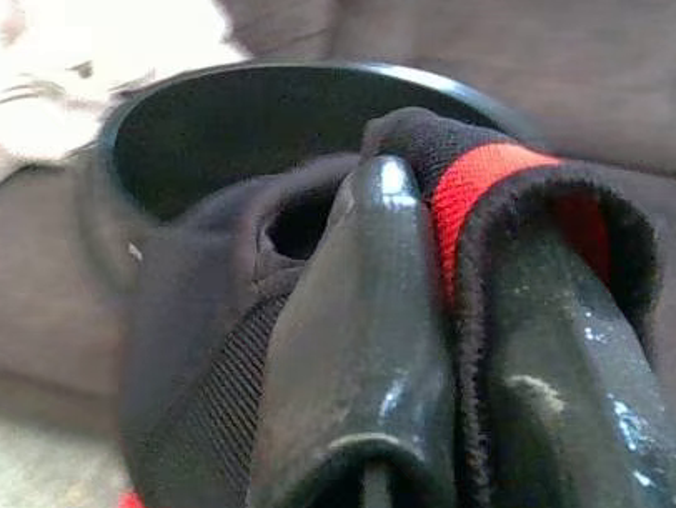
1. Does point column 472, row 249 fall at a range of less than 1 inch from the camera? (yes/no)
No
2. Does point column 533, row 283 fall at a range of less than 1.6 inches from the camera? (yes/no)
No
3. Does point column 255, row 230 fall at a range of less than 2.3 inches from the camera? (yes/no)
No
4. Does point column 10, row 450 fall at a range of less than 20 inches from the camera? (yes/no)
No
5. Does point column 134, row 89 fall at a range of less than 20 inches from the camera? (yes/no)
No
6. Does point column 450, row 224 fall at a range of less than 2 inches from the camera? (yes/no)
No
